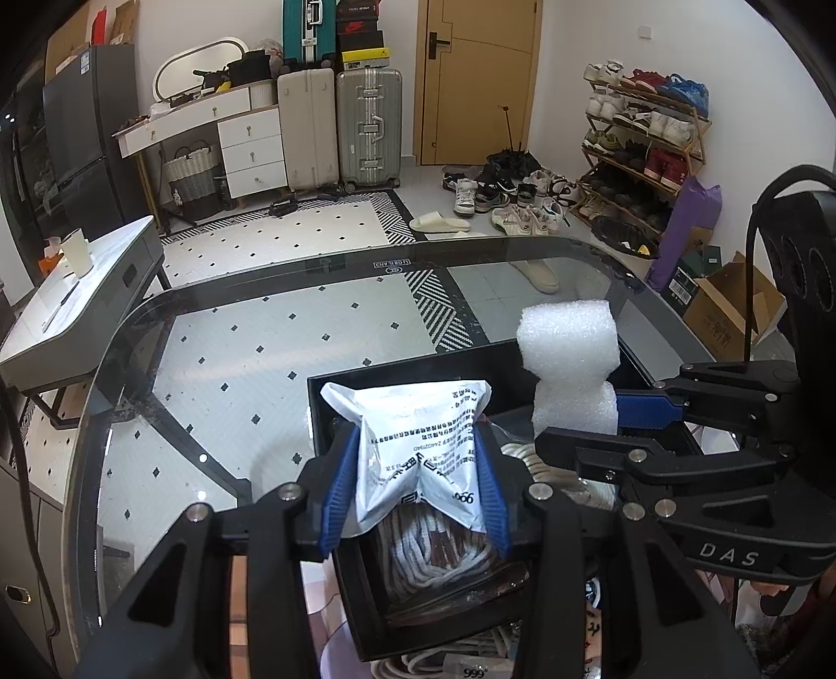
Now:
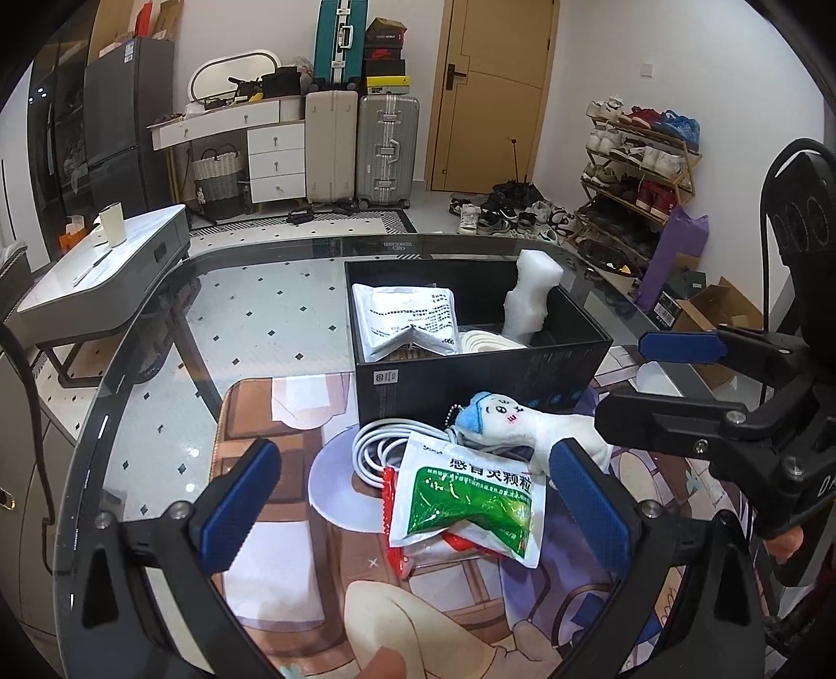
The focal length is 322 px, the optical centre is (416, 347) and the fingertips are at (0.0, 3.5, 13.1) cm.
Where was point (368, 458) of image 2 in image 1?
[390, 667]
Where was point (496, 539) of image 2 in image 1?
out of view
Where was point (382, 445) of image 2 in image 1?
[407, 656]
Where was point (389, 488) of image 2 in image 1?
out of view
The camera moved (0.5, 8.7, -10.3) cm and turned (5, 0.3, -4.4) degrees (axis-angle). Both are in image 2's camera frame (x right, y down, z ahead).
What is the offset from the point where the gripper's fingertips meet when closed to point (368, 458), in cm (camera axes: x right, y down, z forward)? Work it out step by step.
Match in image 1: (390, 667)
Lens distortion: too large to triangulate
Depth ≈ 18.0 cm
Right of the camera ≈ -2.9 cm
Down from the camera ≈ 6.6 cm
Offset = (right, down, depth) − fingertips = (-2.9, 6.6, 18.0) − (0.0, 3.5, 13.1) = (-2.9, 3.1, 4.9) cm
If I closed now, would that point be between the fingertips? no
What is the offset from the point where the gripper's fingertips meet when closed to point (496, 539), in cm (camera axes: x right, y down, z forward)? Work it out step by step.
Match in image 1: out of view, so can't triangulate
Depth ≈ 13.2 cm
Right of the camera ≈ 3.9 cm
Down from the camera ≈ 9.3 cm
Offset = (right, down, depth) − fingertips = (3.9, 9.3, 13.2) − (0.0, 3.5, 13.1) = (3.9, 5.8, 0.1) cm
If I closed now, would that point be between the fingertips? no
